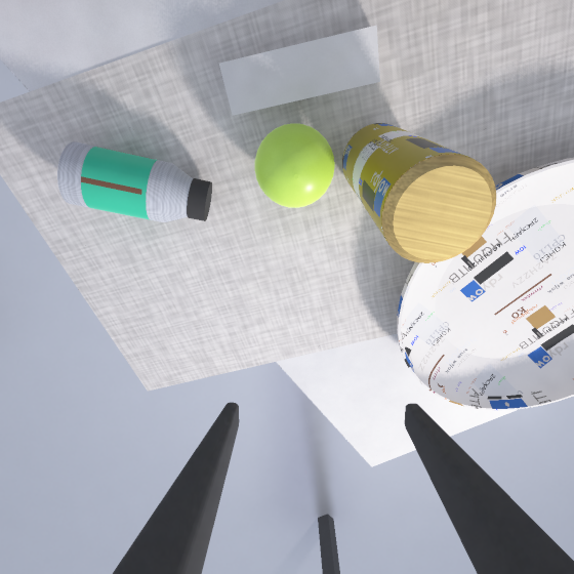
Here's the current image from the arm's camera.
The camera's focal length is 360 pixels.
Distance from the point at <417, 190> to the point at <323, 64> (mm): 133
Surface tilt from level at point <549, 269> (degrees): 0
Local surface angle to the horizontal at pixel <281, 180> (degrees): 22
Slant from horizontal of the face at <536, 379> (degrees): 31
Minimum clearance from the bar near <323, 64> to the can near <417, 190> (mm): 27
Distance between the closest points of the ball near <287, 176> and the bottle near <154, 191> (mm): 35
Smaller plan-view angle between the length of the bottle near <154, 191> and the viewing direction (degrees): 75
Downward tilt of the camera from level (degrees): 60
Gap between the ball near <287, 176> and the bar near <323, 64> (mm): 14
